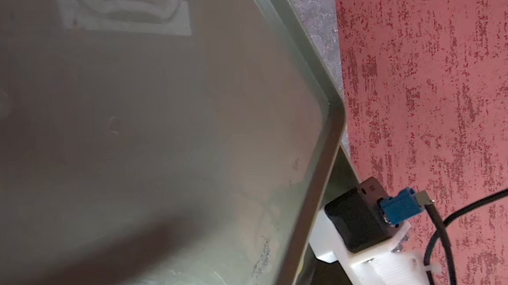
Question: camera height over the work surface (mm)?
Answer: 89 millimetres

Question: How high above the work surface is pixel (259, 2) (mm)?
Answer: 0 millimetres

